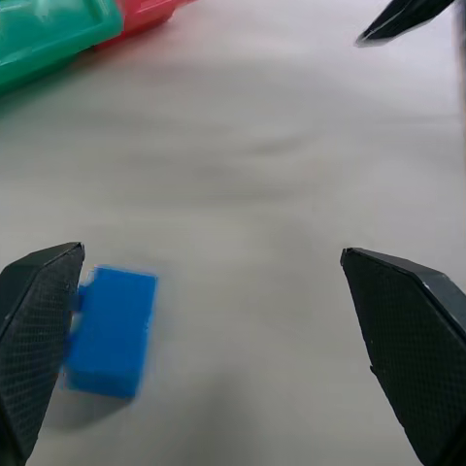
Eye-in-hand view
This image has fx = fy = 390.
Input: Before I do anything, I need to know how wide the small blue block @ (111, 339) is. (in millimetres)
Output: I'd estimate 19 millimetres.
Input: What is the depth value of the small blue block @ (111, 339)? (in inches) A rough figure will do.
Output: The depth is 4 inches.
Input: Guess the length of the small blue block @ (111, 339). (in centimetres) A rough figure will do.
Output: It's about 3 centimetres long.
